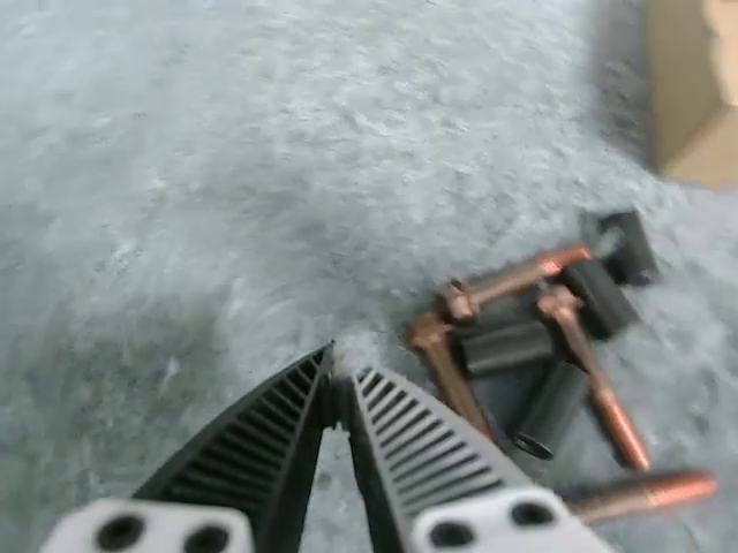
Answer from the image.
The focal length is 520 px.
Do you think pixel <462, 85> or pixel <525, 468> is closer to the camera?
Answer:
pixel <525, 468>
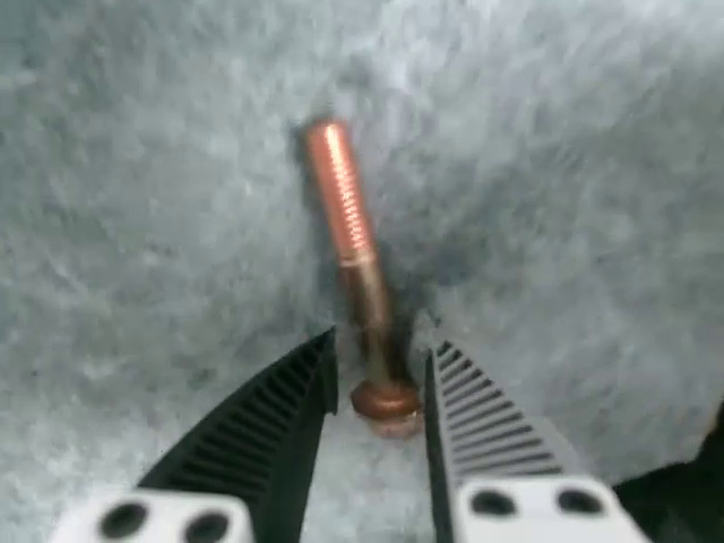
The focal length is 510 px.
Do you think pixel <448, 384> or pixel <19, 327> is closer to the camera?
Answer:
pixel <448, 384>
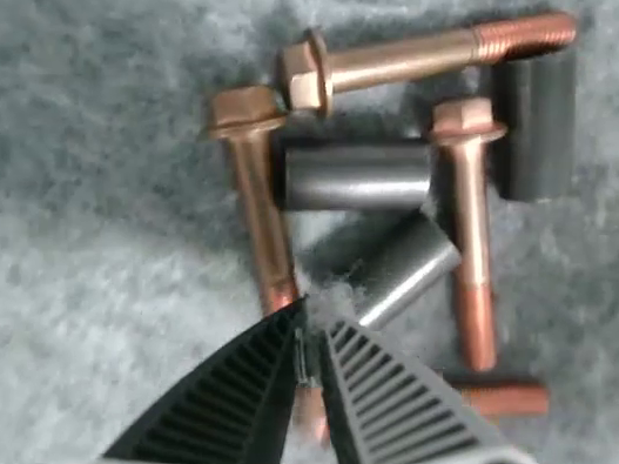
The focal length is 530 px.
Do you think pixel <320, 108> or pixel <553, 459> is closer to the camera?
Answer:
pixel <320, 108>
